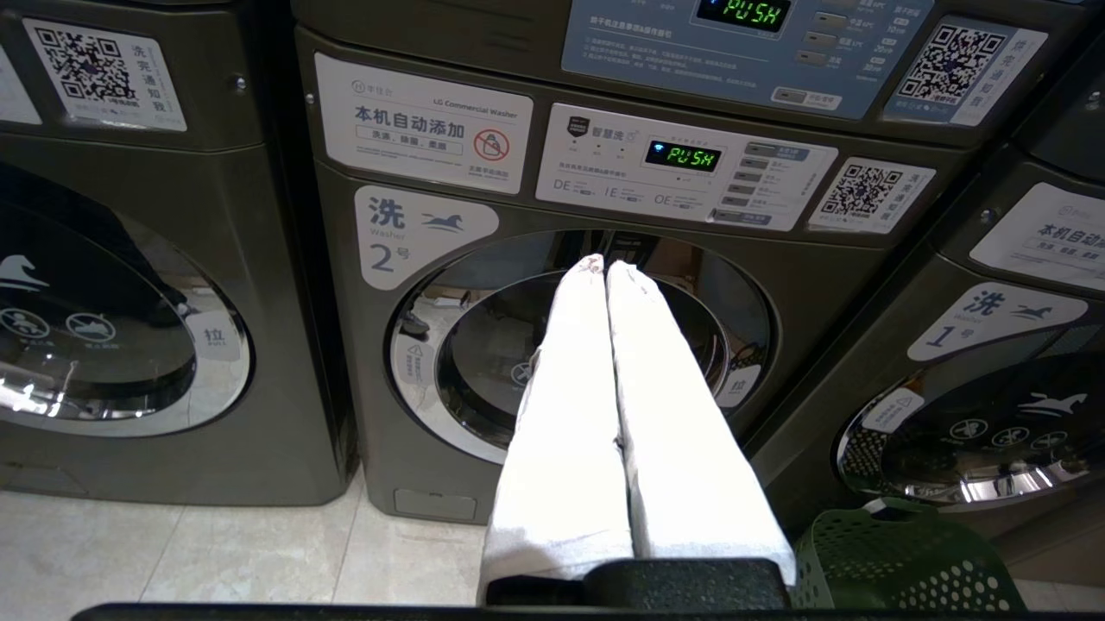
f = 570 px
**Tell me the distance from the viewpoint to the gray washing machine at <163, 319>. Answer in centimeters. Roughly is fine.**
Depth: 73 centimeters.

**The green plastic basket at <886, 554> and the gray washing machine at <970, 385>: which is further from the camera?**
The green plastic basket, I'd say.

